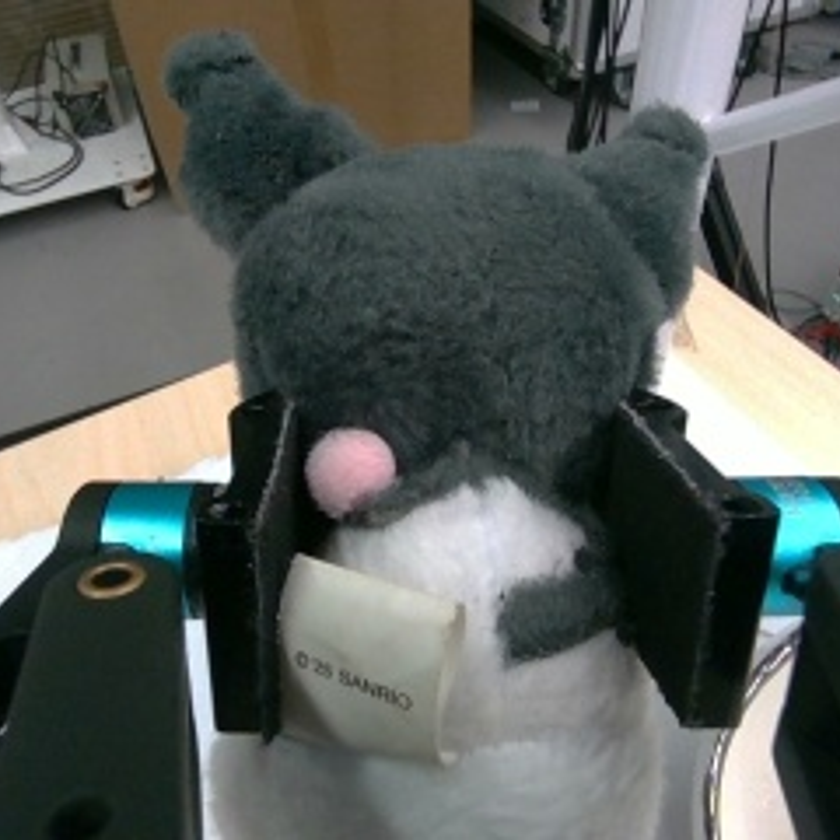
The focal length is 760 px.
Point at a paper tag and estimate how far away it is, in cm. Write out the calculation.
Pixel: (369, 631)
Opposite edges: (362, 749), (375, 578)
Size in the image = √((375 − 362)² + (749 − 578)²) = 171 px
Real size ≈ 1.7 cm
Distance = focal length × real size / size in the image = 760 × 1.7 / 171 = 7.6 cm
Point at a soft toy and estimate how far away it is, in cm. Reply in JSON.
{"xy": [467, 271], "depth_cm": 8.0}
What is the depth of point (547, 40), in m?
2.033
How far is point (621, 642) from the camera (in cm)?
8.3
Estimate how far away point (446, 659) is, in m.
0.070
